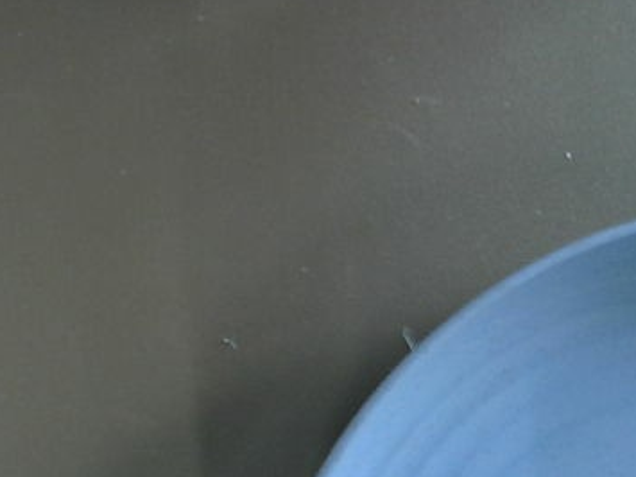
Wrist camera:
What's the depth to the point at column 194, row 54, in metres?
It's roughly 0.194 m from the lens.

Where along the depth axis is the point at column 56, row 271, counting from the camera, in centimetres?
Roughly 18.5 cm.

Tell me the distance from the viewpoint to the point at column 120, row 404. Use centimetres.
Estimated at 18.8 cm.

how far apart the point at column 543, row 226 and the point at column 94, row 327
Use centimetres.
approx 11.3 cm

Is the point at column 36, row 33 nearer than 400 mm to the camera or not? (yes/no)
yes

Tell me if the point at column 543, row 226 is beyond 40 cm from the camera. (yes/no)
no

